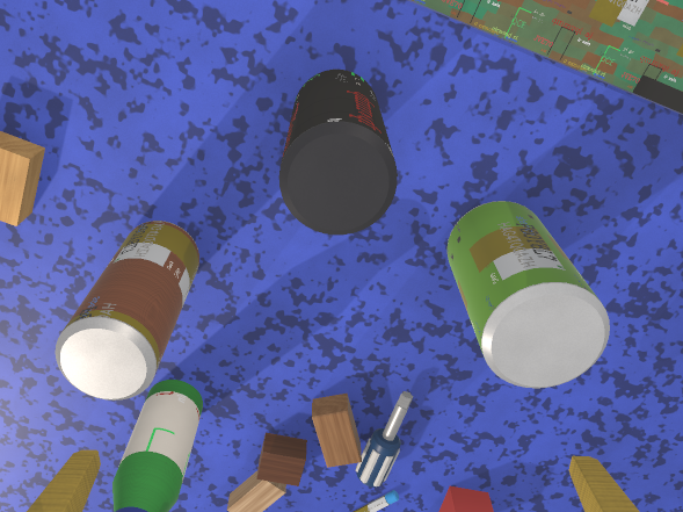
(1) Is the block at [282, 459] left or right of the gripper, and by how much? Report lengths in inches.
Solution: Measured sideways from the fingers, the position of the block at [282, 459] is 1.4 inches left.
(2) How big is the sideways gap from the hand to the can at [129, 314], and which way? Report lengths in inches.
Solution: Taken left-right from the claw, the can at [129, 314] is located 4.1 inches left.
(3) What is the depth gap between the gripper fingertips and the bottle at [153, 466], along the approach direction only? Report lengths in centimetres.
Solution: The forward distance from the fingertips along the approach axis to the bottle at [153, 466] is 20.9 centimetres.
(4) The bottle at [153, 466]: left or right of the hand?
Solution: The bottle at [153, 466] lies to the gripper's left.
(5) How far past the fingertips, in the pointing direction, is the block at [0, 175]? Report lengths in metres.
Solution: Moving straight along its axis, the tool tip reaches the level of the block at [0, 175] after 0.274 metres.
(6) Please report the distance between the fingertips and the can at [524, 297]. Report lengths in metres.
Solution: Distance from the claw tips to the can at [524, 297] is estimated at 0.212 metres.
